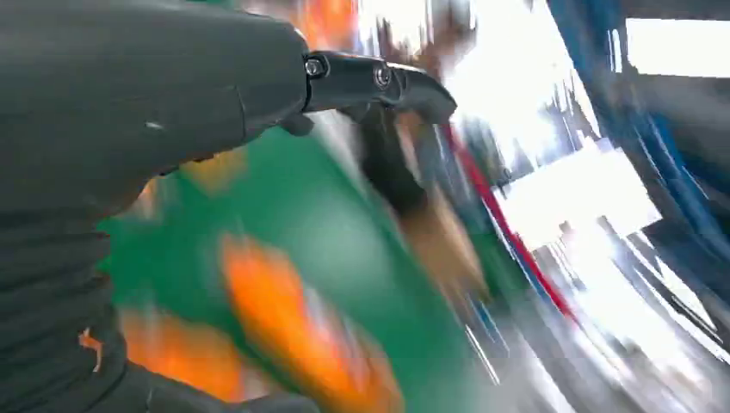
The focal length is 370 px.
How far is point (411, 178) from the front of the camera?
945 millimetres

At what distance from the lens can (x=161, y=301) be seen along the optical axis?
0.336 m
